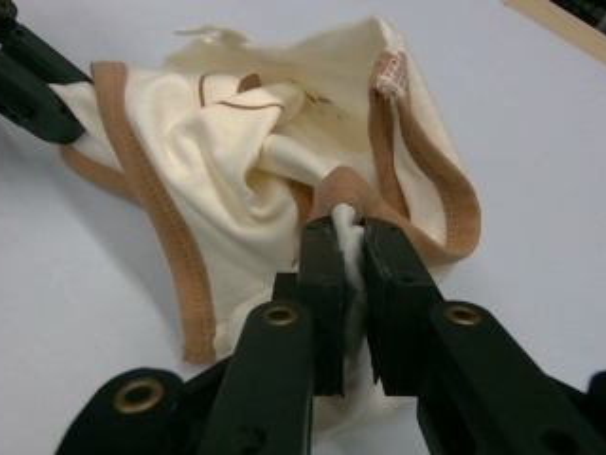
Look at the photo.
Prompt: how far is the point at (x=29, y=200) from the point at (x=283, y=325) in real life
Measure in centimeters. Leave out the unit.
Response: 16.9

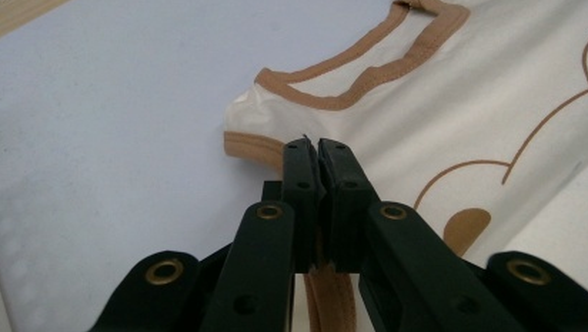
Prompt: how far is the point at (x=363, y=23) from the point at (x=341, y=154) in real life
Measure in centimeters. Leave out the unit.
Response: 14.0

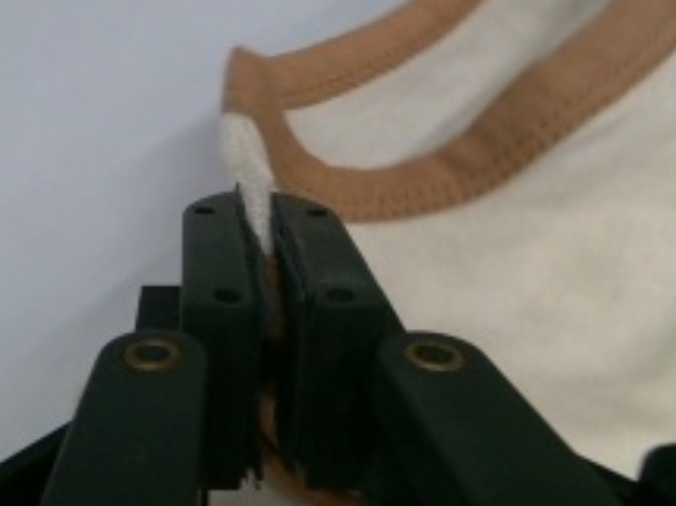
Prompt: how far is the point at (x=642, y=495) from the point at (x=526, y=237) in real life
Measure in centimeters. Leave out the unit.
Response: 7.2

